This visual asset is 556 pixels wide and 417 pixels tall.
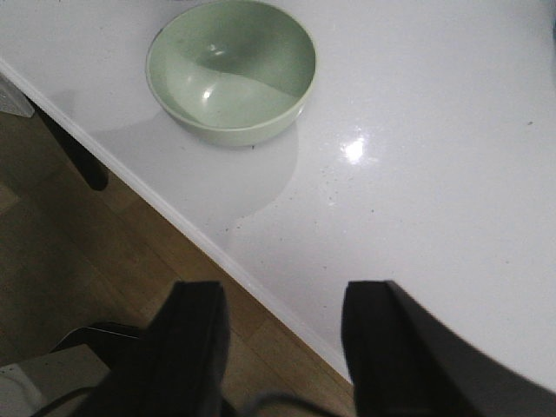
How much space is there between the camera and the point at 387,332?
91 millimetres

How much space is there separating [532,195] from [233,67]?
276 millimetres

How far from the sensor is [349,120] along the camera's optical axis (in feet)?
1.252

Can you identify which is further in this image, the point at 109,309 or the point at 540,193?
the point at 109,309

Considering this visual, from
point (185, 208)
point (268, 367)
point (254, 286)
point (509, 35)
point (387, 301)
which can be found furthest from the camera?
point (268, 367)

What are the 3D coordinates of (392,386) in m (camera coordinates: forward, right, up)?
(0.079, 0.021, -0.034)

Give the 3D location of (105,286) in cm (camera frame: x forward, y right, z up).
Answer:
(106.9, -42.1, -21.8)

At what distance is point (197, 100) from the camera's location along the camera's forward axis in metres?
0.378

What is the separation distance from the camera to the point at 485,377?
0.238ft

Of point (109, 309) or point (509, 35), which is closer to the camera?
point (509, 35)

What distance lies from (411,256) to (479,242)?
0.054 m

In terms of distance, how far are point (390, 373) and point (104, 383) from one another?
0.053 m

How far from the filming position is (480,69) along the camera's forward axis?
40.9 centimetres

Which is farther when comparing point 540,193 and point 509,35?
point 509,35

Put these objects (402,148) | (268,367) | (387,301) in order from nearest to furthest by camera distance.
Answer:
(387,301), (402,148), (268,367)

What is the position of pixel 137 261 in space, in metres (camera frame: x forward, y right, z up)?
(1.096, -0.351, -0.162)

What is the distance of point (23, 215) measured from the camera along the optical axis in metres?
1.153

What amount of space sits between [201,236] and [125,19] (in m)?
0.252

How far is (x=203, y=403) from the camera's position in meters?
0.078

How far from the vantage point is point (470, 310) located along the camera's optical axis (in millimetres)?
308

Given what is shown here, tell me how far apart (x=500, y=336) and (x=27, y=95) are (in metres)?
0.439

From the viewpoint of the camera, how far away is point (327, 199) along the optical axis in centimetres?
34.8

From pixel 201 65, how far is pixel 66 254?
2.960 ft
